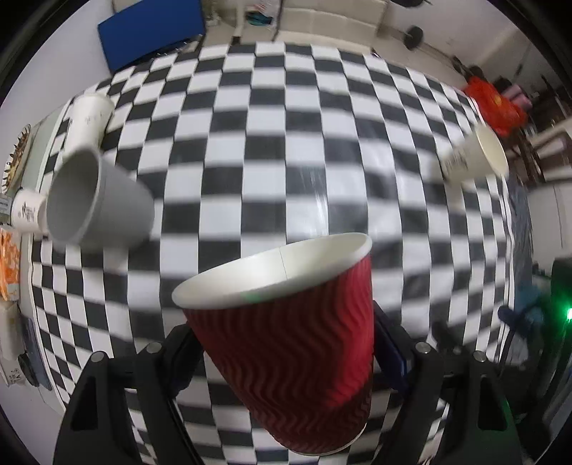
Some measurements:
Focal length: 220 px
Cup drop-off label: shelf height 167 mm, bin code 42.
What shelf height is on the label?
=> The shelf height is 167 mm.
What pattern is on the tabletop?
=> It has a black and white checkered pattern.
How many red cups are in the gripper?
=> One
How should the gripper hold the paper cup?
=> Gently, without crushing it
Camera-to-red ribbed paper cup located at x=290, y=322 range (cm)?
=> Maybe 5.7 cm.
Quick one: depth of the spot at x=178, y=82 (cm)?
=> Somewhere near 22.3 cm.
